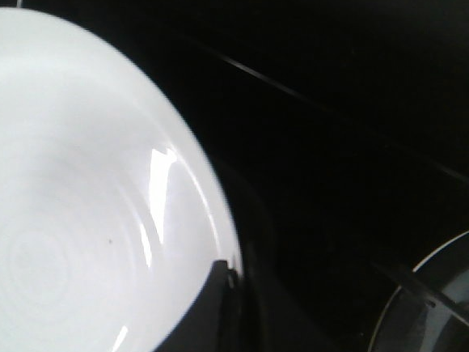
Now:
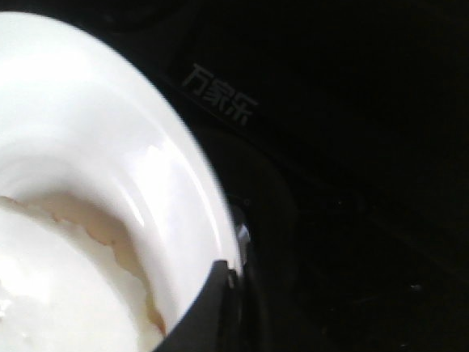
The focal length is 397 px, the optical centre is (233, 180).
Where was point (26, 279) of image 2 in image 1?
out of view
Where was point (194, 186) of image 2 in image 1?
moved
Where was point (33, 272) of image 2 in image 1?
out of view
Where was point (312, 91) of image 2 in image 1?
hidden
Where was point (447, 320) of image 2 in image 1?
out of view
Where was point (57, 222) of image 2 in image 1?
out of view
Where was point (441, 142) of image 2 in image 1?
out of view
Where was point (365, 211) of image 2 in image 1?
out of view
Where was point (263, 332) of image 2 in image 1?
on the gripper
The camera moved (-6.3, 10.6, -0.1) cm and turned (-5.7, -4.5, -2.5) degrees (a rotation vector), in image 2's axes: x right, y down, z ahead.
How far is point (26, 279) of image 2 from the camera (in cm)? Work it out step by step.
In image 1: out of view, so can't triangulate
Depth ~ 12.5 cm
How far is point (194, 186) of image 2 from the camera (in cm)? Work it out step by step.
In image 1: it moved, so can't triangulate
Depth ~ 11.1 cm
